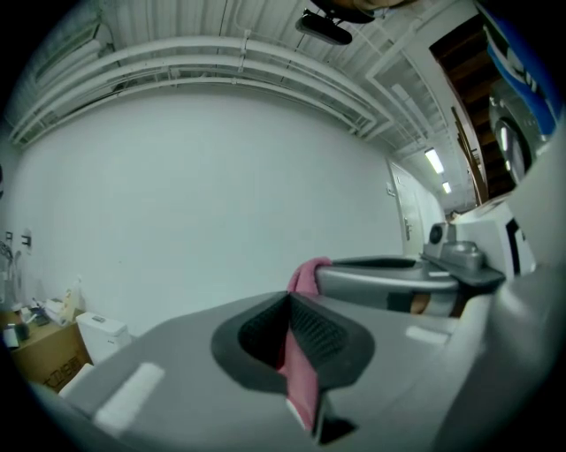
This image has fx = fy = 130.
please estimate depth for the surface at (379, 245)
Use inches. 50.4 inches
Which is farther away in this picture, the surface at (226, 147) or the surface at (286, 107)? the surface at (286, 107)
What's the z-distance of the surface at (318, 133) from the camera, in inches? 49.0 inches
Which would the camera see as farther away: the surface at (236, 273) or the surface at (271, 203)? the surface at (271, 203)
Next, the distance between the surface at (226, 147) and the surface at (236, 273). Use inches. 34.5 inches
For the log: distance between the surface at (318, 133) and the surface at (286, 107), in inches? 18.2 inches
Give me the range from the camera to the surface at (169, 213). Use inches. 25.7 inches
